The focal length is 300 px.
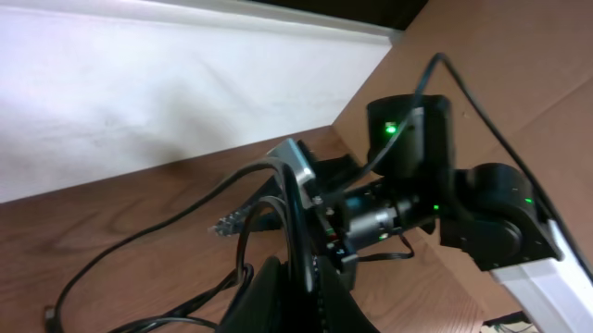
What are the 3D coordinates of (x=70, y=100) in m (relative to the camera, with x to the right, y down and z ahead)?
(-0.320, -0.094, 0.419)

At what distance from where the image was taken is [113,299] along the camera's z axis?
487 mm

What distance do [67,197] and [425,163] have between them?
609 mm

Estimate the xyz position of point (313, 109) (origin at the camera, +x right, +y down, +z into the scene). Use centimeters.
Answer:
(4.7, -17.7, 93.4)

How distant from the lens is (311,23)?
61.5 centimetres

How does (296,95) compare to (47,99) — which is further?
(296,95)

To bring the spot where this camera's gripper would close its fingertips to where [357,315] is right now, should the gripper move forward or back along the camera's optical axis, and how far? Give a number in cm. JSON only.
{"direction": "back", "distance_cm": 3.3}

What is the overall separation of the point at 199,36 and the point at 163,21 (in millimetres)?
62

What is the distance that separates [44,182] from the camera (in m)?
0.511

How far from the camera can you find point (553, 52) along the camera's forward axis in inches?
26.43

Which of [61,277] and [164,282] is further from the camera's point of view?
[164,282]

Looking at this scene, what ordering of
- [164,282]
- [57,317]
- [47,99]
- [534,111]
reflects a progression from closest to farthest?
1. [47,99]
2. [57,317]
3. [164,282]
4. [534,111]

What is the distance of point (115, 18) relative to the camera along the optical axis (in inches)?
14.53

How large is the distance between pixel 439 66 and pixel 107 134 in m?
0.820

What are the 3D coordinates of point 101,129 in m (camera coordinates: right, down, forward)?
(-0.326, -0.063, 0.493)

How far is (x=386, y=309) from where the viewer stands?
0.749 meters

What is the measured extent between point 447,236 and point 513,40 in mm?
704

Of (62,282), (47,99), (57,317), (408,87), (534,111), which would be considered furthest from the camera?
(408,87)

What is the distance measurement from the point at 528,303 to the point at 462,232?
93mm

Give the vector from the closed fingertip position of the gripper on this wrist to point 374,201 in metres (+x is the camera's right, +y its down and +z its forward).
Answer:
(0.068, -0.003, 0.171)

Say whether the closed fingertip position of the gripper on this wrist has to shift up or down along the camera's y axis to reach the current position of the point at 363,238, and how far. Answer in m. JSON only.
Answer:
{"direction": "down", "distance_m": 0.028}

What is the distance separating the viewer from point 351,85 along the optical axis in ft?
3.173

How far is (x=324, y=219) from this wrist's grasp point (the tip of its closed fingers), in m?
0.152

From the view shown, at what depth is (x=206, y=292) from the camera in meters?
0.563

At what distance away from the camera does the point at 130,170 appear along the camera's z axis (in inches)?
24.72

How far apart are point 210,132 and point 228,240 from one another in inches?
9.85

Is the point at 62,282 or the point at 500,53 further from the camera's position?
the point at 500,53
